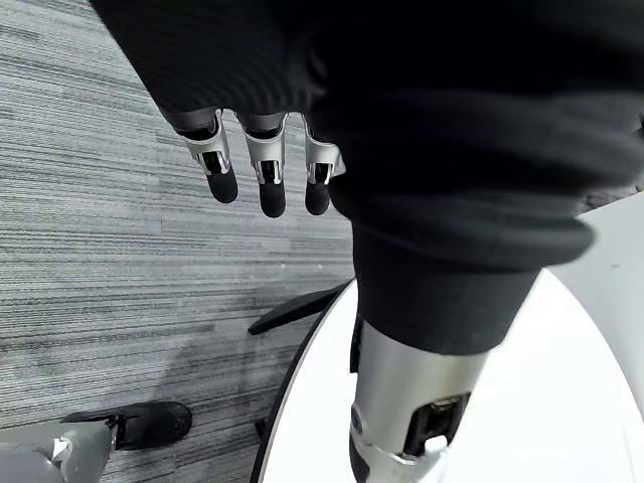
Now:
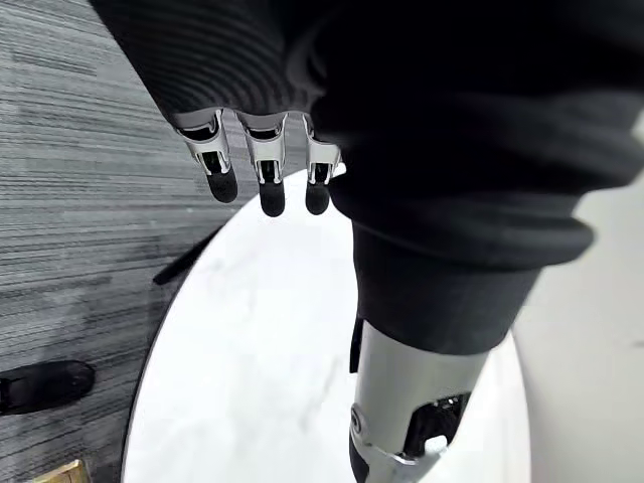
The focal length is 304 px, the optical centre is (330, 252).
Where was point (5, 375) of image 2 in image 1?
[122, 411]
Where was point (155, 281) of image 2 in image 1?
[250, 331]
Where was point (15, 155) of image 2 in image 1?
[153, 218]
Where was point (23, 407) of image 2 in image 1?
[133, 444]
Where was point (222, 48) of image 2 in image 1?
on the gripper
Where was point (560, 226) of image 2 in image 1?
on the gripper
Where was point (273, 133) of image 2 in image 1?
on the gripper
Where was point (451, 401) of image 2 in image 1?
on the gripper
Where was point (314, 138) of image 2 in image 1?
on the gripper
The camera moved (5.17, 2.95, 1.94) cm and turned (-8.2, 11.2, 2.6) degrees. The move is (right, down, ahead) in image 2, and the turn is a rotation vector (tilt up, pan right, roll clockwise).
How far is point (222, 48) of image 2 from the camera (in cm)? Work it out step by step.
Match in image 1: it moves with the camera, so can't triangulate
Depth by eye ≈ 6.4 cm
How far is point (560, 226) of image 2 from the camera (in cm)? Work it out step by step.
Match in image 1: it moves with the camera, so can't triangulate
Depth by eye ≈ 5.5 cm
